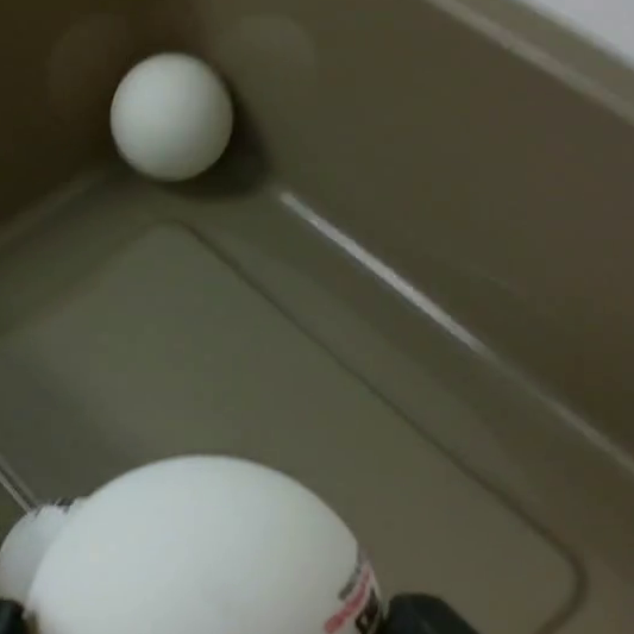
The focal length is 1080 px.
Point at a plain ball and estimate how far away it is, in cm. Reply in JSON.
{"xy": [170, 110], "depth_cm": 36.0}
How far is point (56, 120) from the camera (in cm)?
37.7
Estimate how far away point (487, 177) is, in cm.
30.4
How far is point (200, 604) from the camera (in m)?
0.109
